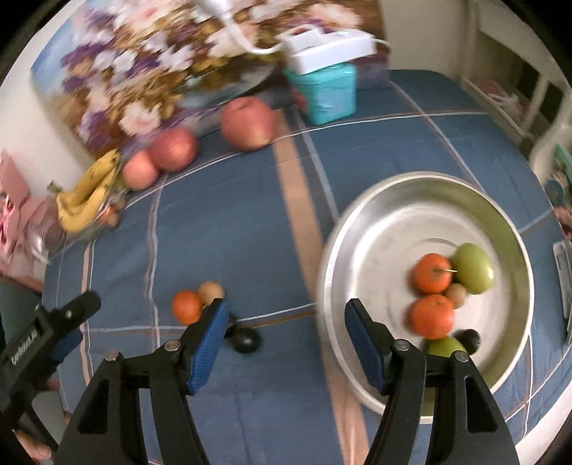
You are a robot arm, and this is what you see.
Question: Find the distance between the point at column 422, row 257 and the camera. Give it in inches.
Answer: That's 6.4 in.

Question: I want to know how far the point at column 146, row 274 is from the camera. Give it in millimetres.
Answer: Somewhere near 243 mm.

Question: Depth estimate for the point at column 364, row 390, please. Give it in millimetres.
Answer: Estimated at 127 mm.

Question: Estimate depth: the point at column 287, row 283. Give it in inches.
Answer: About 7.8 in.

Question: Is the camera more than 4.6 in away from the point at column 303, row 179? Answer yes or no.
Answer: Yes

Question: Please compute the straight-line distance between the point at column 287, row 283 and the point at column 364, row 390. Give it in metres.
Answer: Just about 0.115 m.

